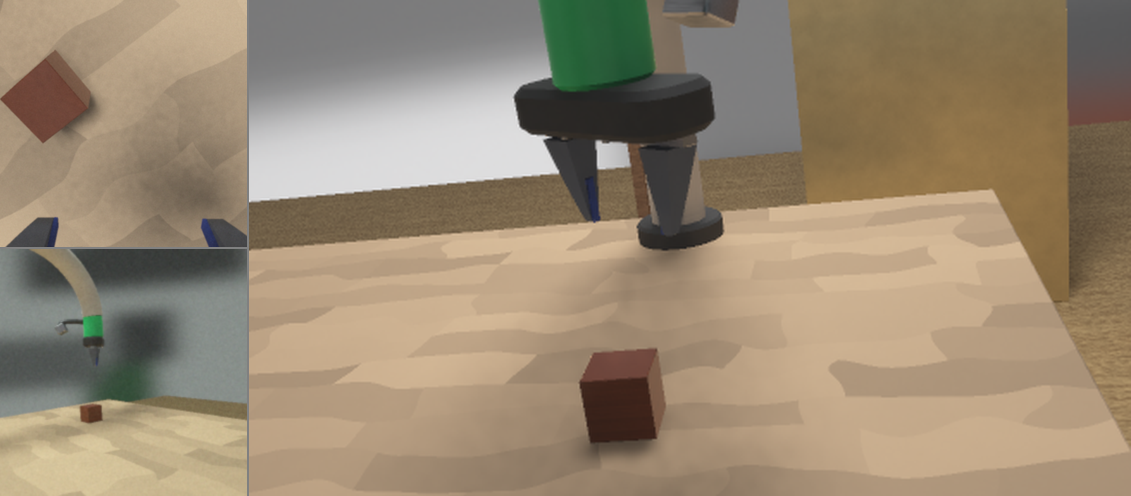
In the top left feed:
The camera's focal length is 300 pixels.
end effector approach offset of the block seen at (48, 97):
10 centimeters.
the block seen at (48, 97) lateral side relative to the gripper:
Left.
